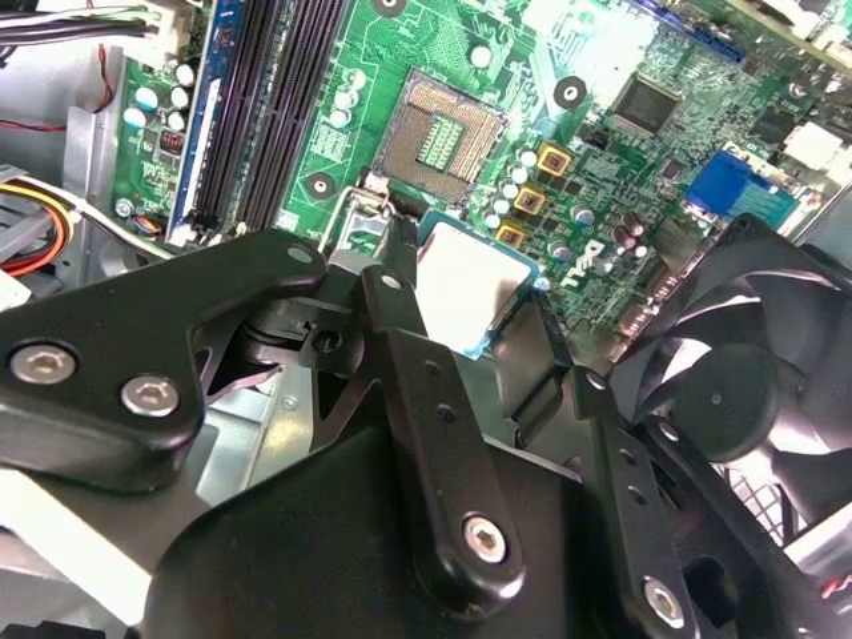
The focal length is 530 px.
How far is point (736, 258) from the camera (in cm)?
17.3
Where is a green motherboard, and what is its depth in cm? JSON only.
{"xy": [626, 175], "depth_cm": 21.9}
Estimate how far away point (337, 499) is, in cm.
6.7
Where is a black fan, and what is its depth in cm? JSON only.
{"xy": [746, 401], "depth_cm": 15.0}
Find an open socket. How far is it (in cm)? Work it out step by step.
Pixel: (446, 140)
Endpoints: (416, 187), (461, 93)
Size in the image = sqrt((461 - 416)^2 + (187 - 93)^2) = 104 px
Physical size ≈ 4.0 cm
Depth = focal length * physical size / size in the image = 530 * 4.0 / 104 = 20.4 cm
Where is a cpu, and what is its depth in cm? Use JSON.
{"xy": [465, 278], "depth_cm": 15.0}
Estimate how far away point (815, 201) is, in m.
0.193
